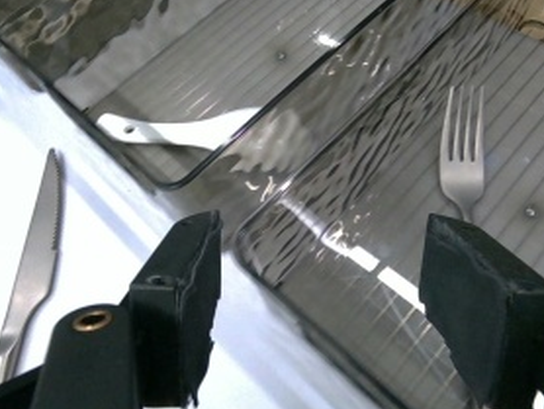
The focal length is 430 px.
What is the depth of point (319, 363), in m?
0.20
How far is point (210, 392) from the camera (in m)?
0.20
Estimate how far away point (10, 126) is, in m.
0.29
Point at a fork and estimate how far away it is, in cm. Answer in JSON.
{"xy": [462, 149], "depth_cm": 23.9}
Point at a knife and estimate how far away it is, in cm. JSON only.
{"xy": [36, 269], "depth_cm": 24.0}
